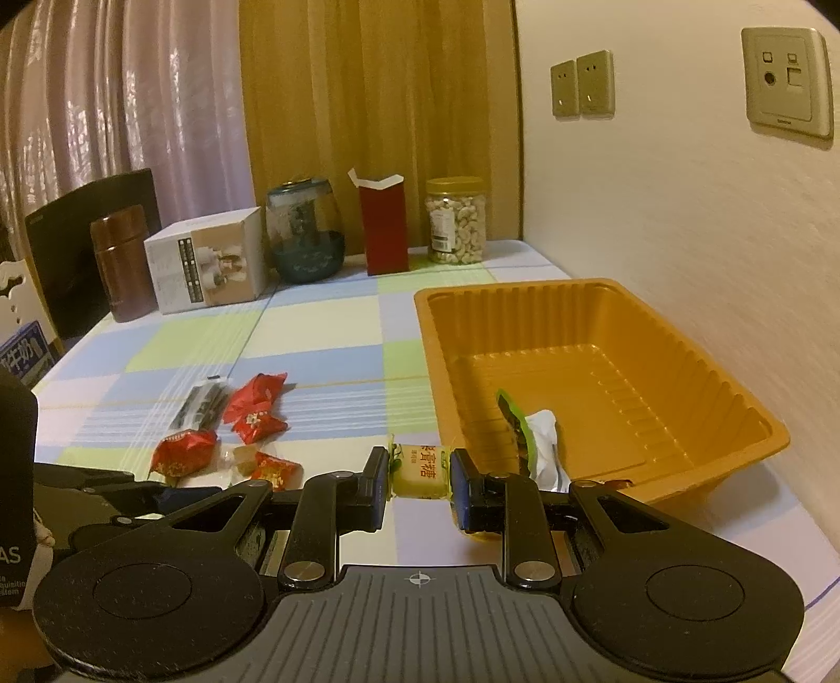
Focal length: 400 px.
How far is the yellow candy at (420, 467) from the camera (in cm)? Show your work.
Physical size ≈ 1.9 cm
Edges: (419, 498), (421, 445)
Size in the image = √((421 − 419)² + (498 − 445)²) = 53 px
Distance from the camera = focal length × physical size ÷ size in the image = 400 × 1.9 ÷ 53 = 14.3 cm
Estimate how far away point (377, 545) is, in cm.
21.6
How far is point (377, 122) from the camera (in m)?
0.604
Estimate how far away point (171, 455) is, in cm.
25.4
